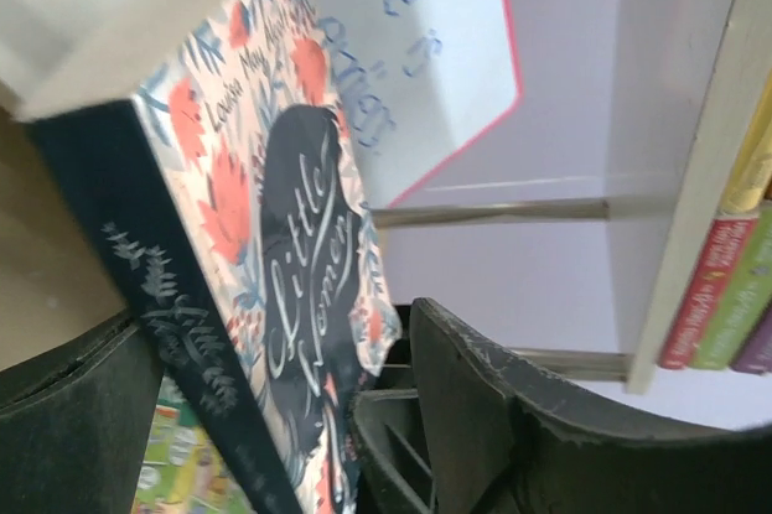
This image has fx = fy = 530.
| the floral book at (182, 118) L-R distance from jaws | Left by 1.9 centimetres |
